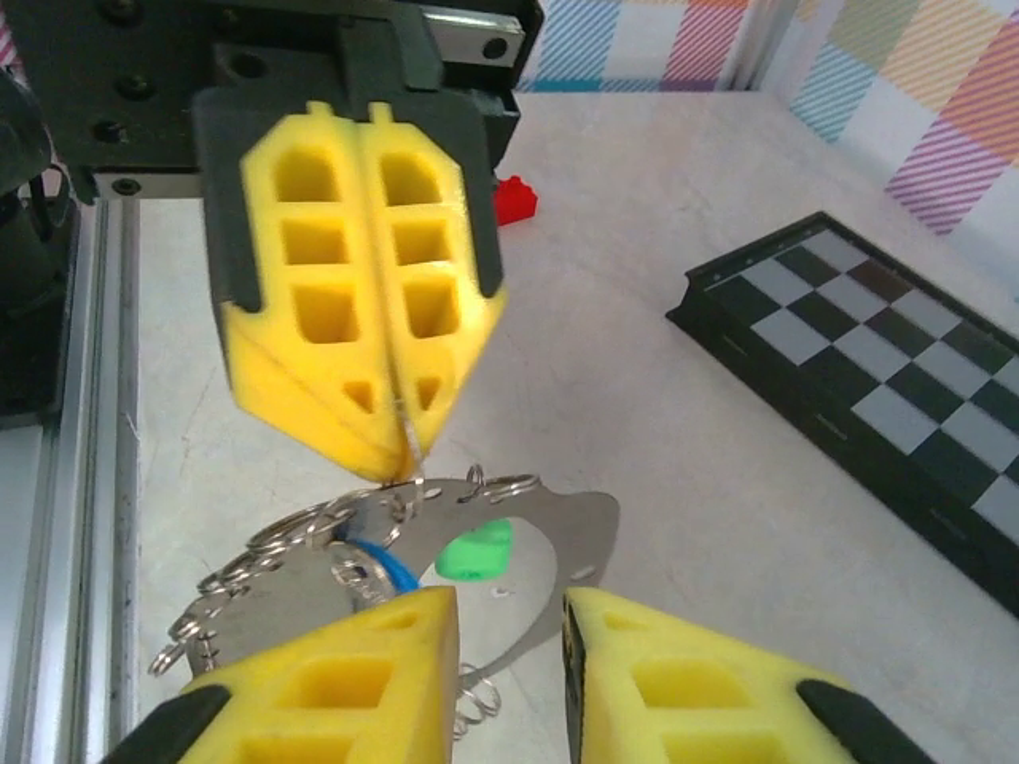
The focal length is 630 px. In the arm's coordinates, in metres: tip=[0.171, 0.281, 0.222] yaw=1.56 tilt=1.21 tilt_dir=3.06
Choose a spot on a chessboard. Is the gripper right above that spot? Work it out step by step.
Chessboard: at (860, 384)
Where the gripper would land: below the image
Offset right in the image ≈ 0.256 m
Offset up in the image ≈ 0.227 m
Image right, in the arm's axes = (cos(yaw), sin(yaw)) = (cos(1.56), sin(1.56)) = (0.011, 1.000)
Image up, in the arm's axes = (-sin(yaw), cos(yaw)) = (-1.000, 0.011)
Move = offset right · image right + offset up · image up = 0.256 · (0.011, 1.000) + 0.227 · (-1.000, 0.011) = (-0.224, 0.258) m
New position = tip + move = (0.171, 0.281) + (-0.224, 0.258) = (-0.053, 0.539) m
Distance to move = √((-0.224)² + 0.258²) = 0.342 m
Lined up (within 0.02 m)? 0.342 ≥ 0.02, so no
